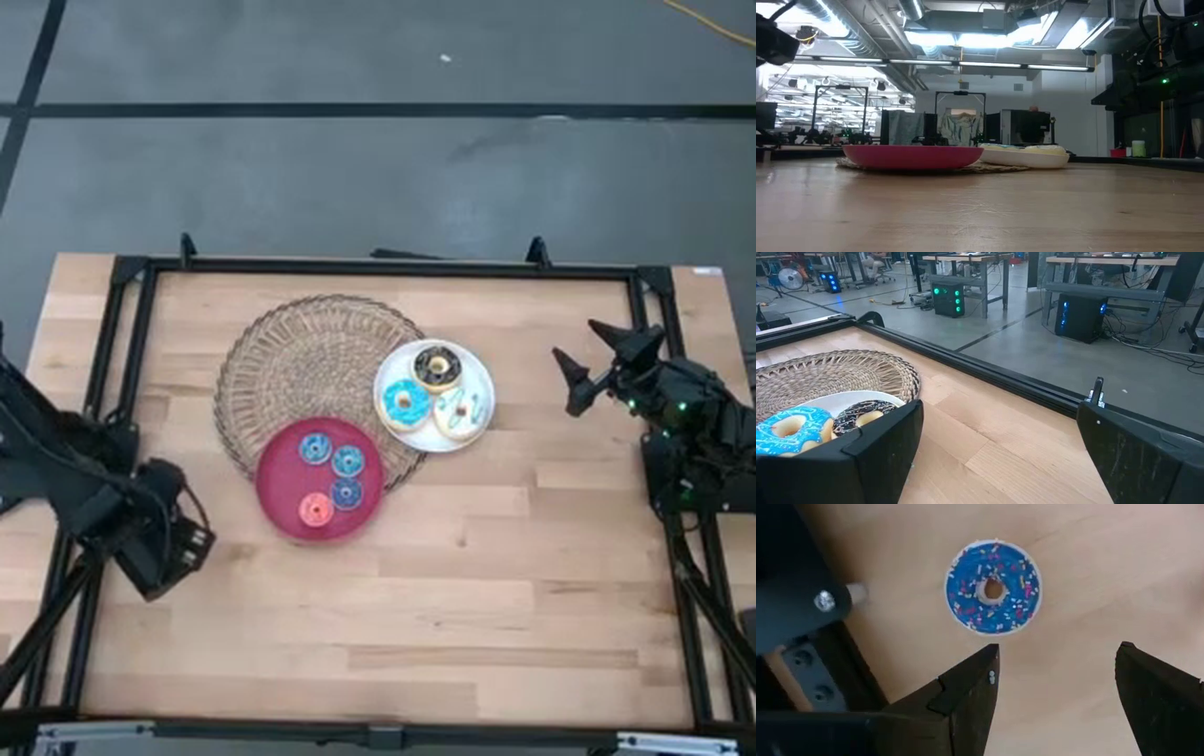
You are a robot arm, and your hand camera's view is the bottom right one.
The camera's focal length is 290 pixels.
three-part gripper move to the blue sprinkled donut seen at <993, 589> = 2.4 centimetres left, 1.6 centimetres up, 3.5 centimetres forward
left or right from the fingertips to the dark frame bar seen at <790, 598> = left
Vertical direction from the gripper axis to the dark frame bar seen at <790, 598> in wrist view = up
